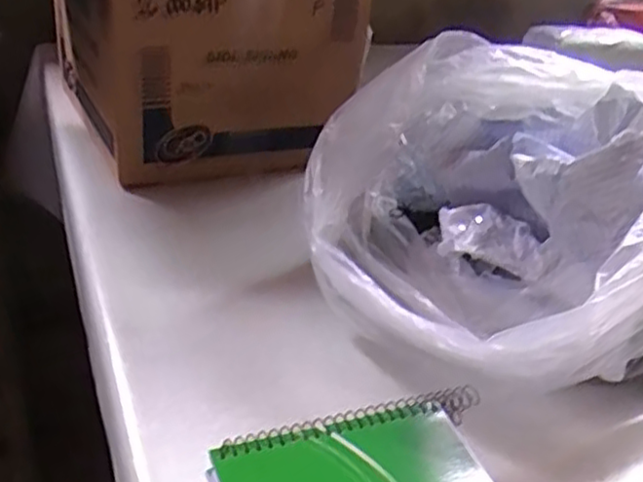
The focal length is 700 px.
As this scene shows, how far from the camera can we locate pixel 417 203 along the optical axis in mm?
659

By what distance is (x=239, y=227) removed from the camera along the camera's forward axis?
2.309 ft

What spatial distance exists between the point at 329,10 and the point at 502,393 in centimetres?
45.4

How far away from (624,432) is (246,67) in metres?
0.50

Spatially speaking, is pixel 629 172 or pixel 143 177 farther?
pixel 143 177

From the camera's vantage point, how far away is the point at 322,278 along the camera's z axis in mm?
539

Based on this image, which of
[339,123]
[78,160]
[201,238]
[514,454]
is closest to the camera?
[514,454]

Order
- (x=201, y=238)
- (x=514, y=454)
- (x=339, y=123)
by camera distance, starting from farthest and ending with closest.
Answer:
1. (x=201, y=238)
2. (x=339, y=123)
3. (x=514, y=454)

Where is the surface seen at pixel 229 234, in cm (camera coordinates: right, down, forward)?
(-9.1, -0.6, 69.6)

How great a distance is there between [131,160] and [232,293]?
20.4 cm

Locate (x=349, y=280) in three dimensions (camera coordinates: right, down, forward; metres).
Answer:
(0.020, 0.030, 0.516)

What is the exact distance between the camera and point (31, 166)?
43.67 inches

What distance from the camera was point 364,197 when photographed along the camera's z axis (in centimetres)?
62.4

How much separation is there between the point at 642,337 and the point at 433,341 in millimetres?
158

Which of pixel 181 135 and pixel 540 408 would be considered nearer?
pixel 540 408

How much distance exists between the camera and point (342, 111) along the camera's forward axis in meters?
0.59

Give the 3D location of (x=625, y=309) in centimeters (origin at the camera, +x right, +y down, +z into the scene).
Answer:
(20.1, 4.5, 46.4)

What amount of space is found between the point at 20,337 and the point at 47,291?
0.09 meters

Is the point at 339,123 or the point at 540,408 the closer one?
the point at 540,408

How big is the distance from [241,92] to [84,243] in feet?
0.76

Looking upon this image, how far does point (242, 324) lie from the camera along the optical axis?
0.60 metres

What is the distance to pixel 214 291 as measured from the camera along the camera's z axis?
1.993ft

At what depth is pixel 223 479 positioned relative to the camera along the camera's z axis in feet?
1.10
